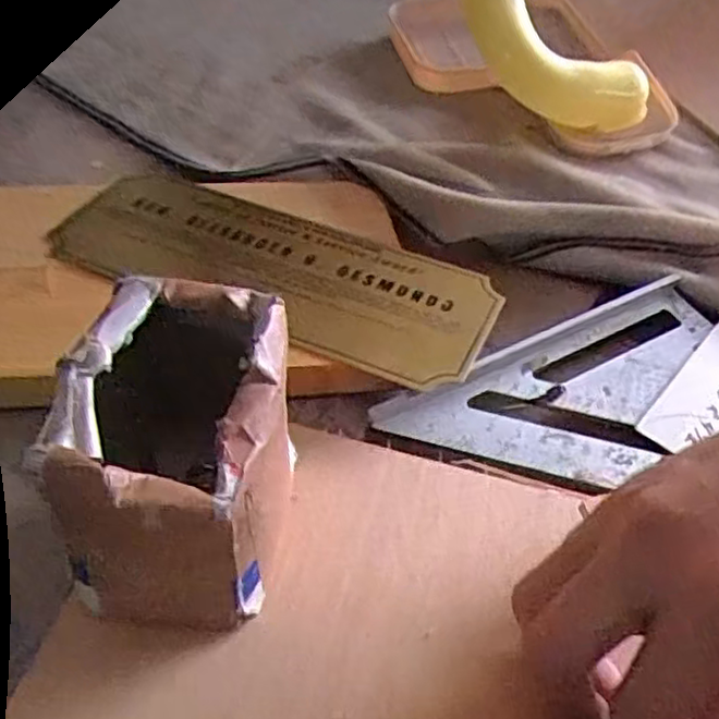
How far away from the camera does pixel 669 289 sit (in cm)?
38.6

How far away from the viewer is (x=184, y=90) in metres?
0.542

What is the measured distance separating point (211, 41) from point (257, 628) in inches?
18.38

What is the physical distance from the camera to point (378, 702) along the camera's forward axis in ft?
0.839

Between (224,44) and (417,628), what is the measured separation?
474mm

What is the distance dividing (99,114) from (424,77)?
23.3 cm

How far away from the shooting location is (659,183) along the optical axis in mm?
487

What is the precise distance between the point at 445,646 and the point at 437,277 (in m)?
0.180

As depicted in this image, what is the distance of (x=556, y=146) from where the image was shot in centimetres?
49.3

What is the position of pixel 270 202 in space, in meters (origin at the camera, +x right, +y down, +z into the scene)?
(-0.049, -0.087, 0.423)

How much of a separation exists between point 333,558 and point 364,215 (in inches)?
7.78

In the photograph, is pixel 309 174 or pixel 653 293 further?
pixel 309 174

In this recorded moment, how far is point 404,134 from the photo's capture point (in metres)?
0.497

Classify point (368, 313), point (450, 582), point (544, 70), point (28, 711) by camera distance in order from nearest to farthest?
point (28, 711) < point (450, 582) < point (368, 313) < point (544, 70)

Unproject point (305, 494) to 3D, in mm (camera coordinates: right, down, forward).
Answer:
(-22, 55, 309)

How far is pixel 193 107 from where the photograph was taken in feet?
1.734

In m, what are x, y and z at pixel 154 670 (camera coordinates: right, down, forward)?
(-0.070, 0.105, 0.258)

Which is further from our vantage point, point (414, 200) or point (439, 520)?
point (414, 200)

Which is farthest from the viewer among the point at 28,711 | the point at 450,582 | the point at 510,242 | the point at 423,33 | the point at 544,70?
the point at 423,33

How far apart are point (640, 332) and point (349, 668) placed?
0.729ft

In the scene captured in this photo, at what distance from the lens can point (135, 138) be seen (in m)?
0.508

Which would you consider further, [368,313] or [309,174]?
[309,174]

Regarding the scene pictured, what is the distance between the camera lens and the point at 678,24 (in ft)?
2.023
